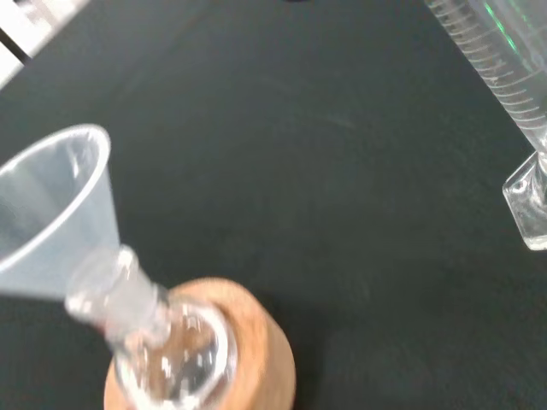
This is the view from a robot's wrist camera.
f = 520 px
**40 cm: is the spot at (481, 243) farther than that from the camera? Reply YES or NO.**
NO

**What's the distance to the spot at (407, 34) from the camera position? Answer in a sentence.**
In this image, the depth of the spot at (407, 34) is roughly 36.9 cm.

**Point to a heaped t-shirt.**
I can't tell, because I don't see any heaped t-shirt.

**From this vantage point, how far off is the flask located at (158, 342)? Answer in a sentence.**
Along the camera's viewing axis, the flask located at (158, 342) is 20.7 cm out.

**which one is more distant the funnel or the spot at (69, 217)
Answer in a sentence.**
Comparing how far the funnel and the spot at (69, 217) are from the camera, the farther is the funnel.

